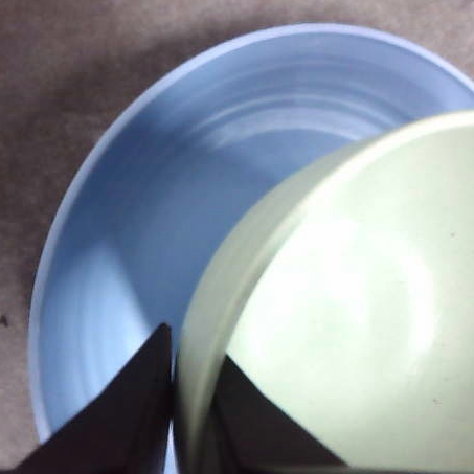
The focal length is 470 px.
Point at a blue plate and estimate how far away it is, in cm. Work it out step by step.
Location: (274, 97)
Edges: (31, 311), (401, 39)
Size in the image = sqrt((401 - 31)**2 + (311 - 39)**2) = 459 px
Actual size ~ 15.0 cm
Depth = focal length * actual size / size in the image = 470 * 15.0 / 459 = 15.4 cm
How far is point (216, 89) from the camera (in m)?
0.156
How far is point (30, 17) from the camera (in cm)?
15.7
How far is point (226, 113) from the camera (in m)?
0.166
